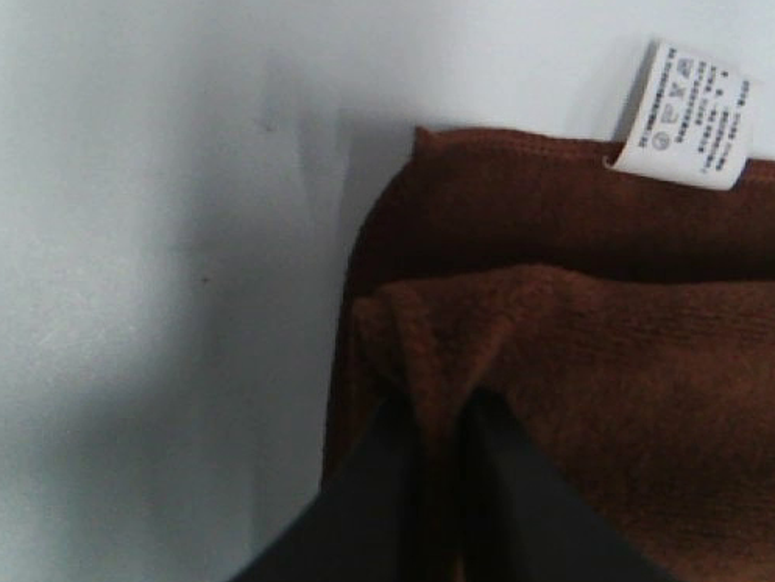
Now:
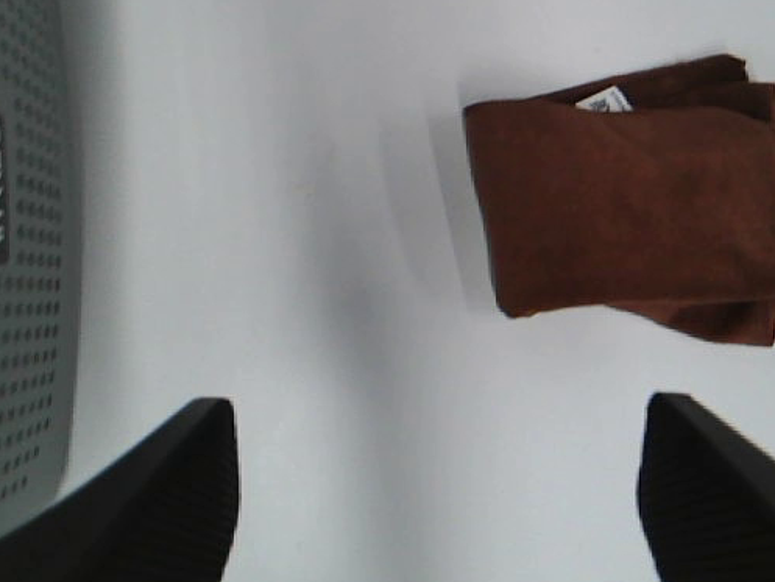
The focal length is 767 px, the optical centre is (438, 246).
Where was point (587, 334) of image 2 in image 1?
out of view
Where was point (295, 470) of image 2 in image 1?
out of view
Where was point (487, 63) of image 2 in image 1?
[715, 67]
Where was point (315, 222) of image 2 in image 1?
[218, 337]
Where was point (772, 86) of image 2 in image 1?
out of view
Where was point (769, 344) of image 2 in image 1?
out of view
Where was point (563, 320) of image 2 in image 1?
out of view
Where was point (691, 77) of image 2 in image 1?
out of view
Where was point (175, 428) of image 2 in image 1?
on the gripper
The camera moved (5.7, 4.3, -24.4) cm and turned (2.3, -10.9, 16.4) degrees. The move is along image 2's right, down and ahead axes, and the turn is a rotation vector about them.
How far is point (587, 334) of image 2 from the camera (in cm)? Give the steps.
Match in image 1: out of view, so can't triangulate
Estimated depth: about 41.0 cm
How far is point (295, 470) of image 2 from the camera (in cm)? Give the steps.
Match in image 1: out of view, so can't triangulate
Estimated depth: about 38.7 cm
